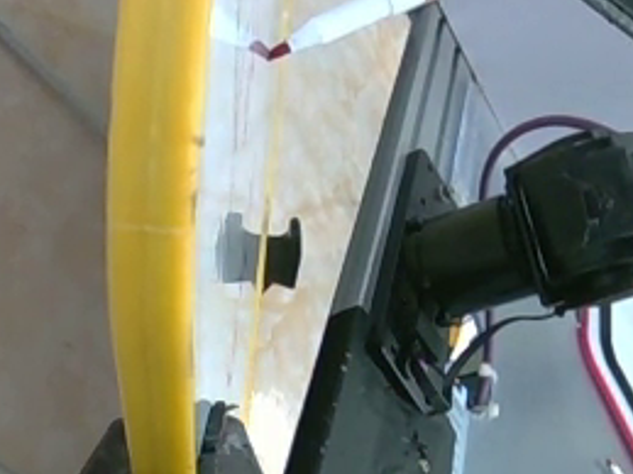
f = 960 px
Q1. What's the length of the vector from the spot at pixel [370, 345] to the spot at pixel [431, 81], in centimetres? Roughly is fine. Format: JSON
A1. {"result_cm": 30}

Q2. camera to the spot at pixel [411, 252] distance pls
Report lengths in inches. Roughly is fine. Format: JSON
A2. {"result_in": 23}

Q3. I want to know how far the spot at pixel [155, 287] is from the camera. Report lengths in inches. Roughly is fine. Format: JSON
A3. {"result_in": 3}

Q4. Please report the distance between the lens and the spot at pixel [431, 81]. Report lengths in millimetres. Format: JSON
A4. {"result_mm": 746}

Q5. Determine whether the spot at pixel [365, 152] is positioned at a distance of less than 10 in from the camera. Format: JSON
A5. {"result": false}

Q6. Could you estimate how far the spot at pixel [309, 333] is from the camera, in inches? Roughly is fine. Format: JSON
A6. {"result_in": 19}

